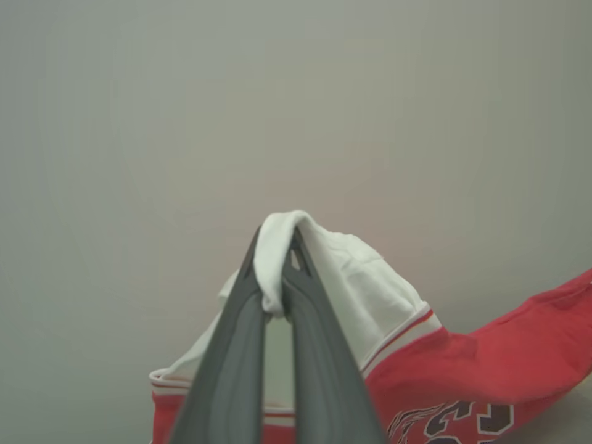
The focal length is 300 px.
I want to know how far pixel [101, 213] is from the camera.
roughly 33.8 centimeters

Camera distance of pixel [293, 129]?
roughly 36.2 centimeters

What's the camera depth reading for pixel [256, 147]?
roughly 35.8 centimeters

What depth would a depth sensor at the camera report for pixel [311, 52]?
roughly 34.5 centimeters

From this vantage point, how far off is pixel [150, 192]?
roughly 34.4 centimeters

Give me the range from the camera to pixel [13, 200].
roughly 31.7 centimeters

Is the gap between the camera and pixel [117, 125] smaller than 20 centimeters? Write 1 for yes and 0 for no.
0

